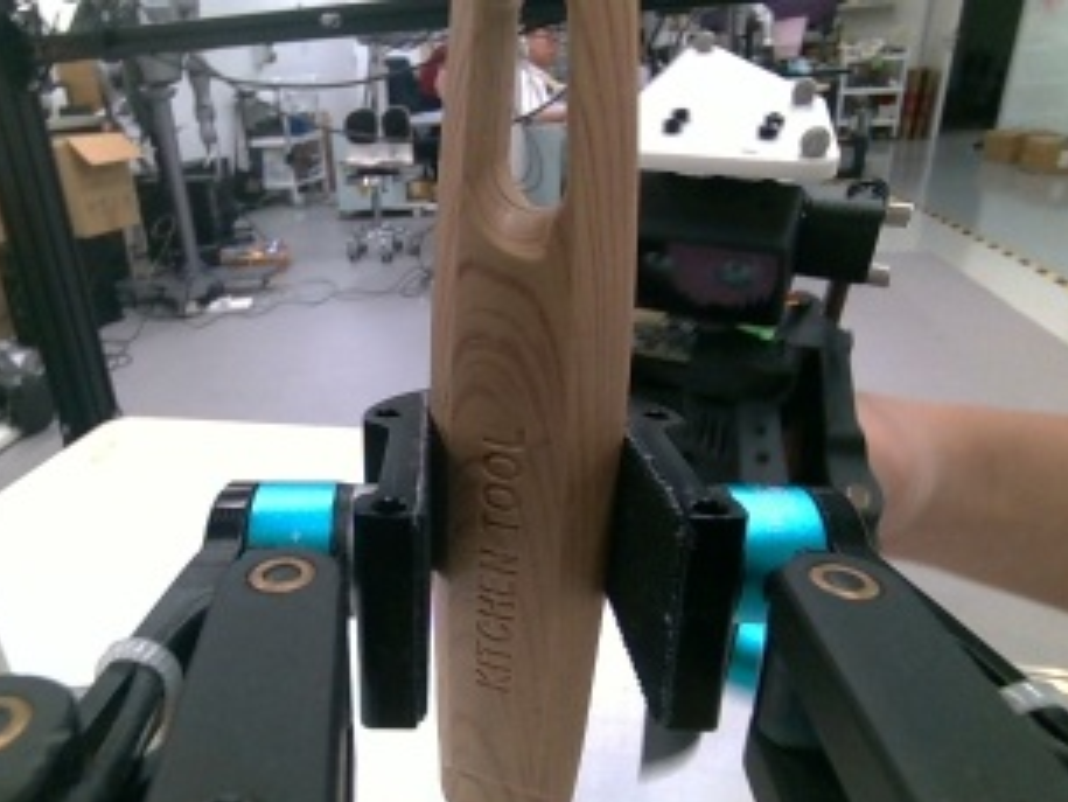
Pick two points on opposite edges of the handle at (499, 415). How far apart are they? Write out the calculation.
True span ≈ 2.3 cm
Endpoints: (432, 412), (625, 421)
Apparent span = sqrt((625 - 432)^2 + (421 - 412)^2) = 193 px
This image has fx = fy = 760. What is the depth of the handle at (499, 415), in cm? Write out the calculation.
Depth = focal length * true span / apparent span = 760 * 2.3 / 193 = 9.1 cm
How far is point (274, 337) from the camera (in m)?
2.952
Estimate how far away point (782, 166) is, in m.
0.159
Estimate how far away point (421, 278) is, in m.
3.620
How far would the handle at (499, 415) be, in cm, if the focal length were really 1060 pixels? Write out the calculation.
Depth = focal length * true span / apparent span = 1060 * 2.3 / 193 = 12.6 cm
